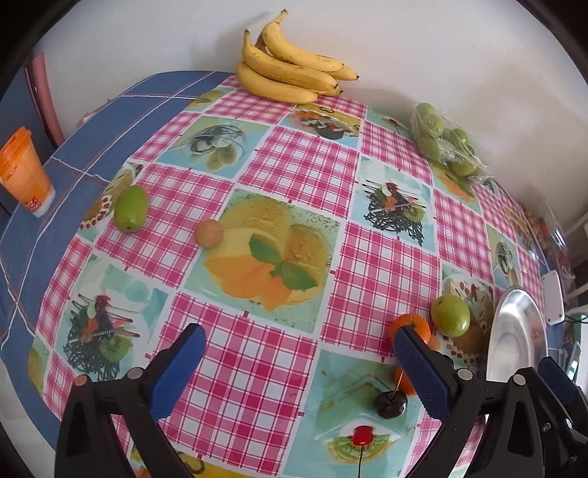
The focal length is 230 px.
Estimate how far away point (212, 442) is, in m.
0.124
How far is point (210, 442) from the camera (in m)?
0.123
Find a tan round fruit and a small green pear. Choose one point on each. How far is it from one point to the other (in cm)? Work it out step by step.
Tan round fruit: at (209, 231), depth ~ 17.9 cm
Small green pear: at (131, 208), depth ~ 16.7 cm
Difference in the image plane ~ 8.6 cm
Depth difference = 17.9 - 16.7 = 1.2 cm
Total distance = sqrt(difference in the image plane**2 + depth difference**2) = sqrt(8.6**2 + 1.2**2) = 8.7 cm
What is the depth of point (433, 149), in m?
0.302
